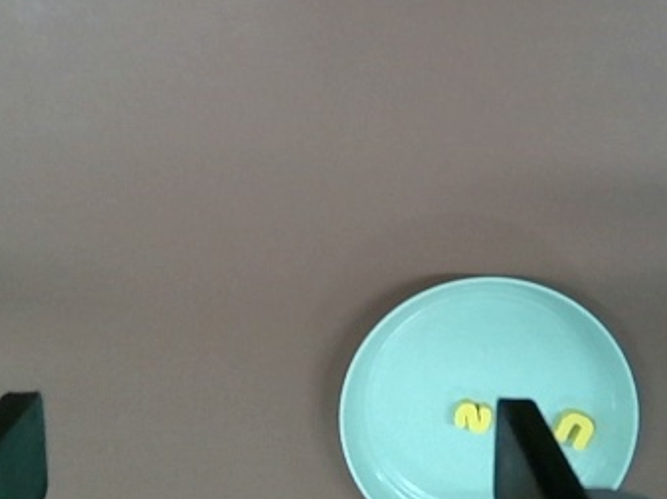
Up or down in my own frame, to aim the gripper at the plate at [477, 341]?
down

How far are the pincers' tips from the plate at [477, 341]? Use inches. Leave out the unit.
15.2

